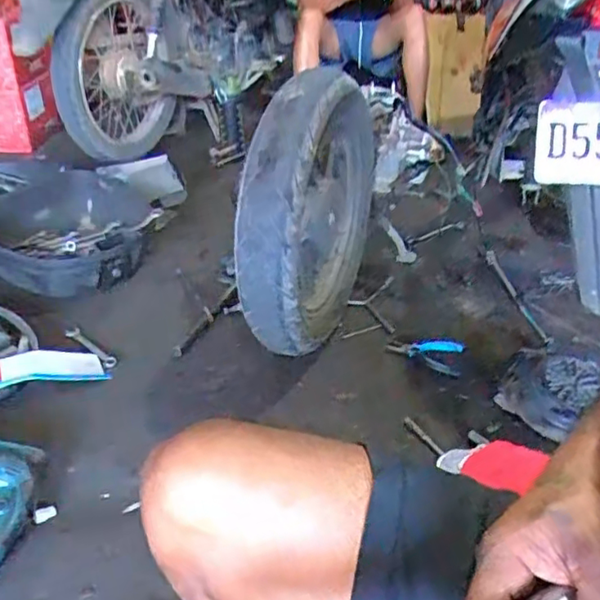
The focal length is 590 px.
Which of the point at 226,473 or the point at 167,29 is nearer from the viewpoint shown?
the point at 226,473

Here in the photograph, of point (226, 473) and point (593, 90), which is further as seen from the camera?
point (593, 90)

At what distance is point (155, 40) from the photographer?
5.350ft

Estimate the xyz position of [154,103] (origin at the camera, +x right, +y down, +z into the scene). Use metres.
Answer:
(-0.429, -0.579, 1.729)

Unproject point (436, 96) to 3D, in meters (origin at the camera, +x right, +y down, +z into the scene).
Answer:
(0.543, -0.806, 2.331)

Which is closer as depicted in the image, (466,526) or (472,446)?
(466,526)

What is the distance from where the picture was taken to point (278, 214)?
858 millimetres

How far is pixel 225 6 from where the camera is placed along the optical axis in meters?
1.98

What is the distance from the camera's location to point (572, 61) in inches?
35.36

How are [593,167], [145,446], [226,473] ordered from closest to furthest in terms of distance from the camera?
[226,473] → [593,167] → [145,446]

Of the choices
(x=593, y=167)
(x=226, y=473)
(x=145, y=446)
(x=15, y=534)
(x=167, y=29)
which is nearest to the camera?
(x=226, y=473)

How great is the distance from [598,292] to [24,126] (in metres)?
1.64

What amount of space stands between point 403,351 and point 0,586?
29.90 inches

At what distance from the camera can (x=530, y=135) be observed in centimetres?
152.1

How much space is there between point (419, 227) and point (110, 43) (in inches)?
39.57

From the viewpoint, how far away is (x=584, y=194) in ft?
2.91

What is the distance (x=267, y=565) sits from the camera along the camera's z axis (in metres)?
0.37

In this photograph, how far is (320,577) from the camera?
1.222 feet

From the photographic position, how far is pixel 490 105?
1.43 meters

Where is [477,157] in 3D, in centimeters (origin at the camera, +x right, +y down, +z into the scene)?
(45.1, -36.2, 149.1)

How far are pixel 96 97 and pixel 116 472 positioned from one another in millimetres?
1084

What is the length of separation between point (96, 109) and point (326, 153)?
84.0 centimetres

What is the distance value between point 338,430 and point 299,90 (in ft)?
1.84
